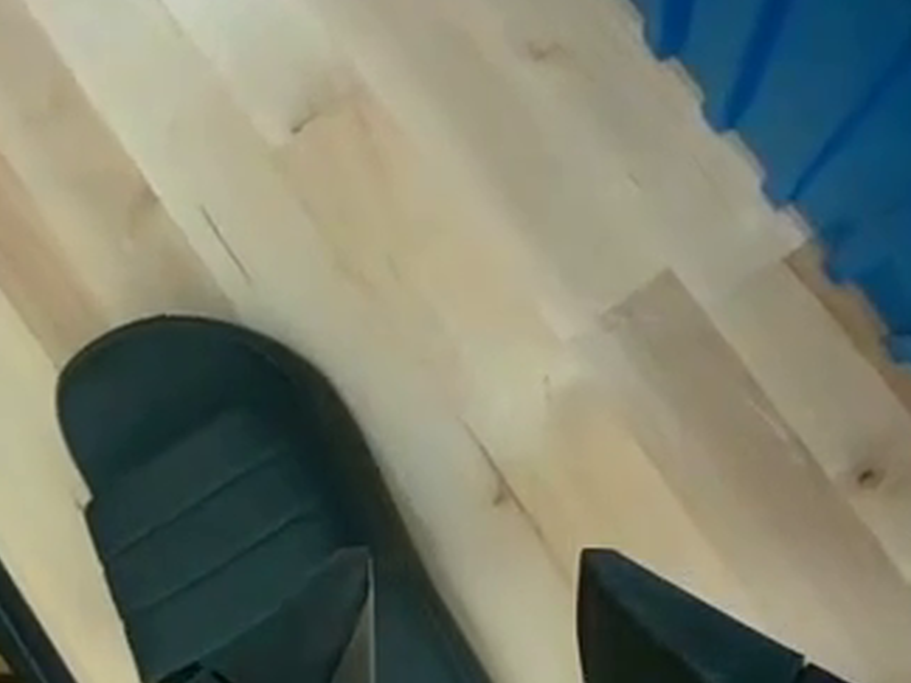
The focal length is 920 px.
Give the lateral move that would center the gripper on the dark slide at (x=209, y=431). Answer in a sentence.
For the fingers to line up with the dark slide at (x=209, y=431), the hand should shift 3.0 inches left.

how much further does the gripper need to advance to be level with the dark slide at (x=209, y=431)
Answer in a sentence.
The approach-axis offset between the TCP and the dark slide at (x=209, y=431) is 7.1 inches.

